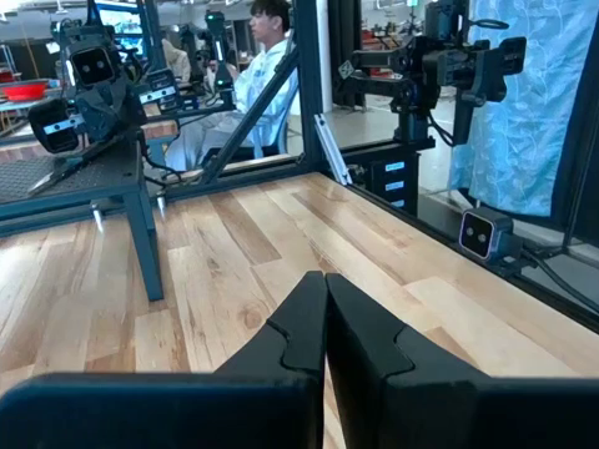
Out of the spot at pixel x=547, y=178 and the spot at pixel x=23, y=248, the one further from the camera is the spot at pixel x=547, y=178.
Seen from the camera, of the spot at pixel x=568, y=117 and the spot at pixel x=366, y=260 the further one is the spot at pixel x=568, y=117.
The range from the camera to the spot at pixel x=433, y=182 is 3.21 m.
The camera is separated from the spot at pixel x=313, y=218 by 0.61 m.
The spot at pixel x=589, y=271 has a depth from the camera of 2.01 m.
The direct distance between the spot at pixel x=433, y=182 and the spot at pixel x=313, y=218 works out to 2.82 m.
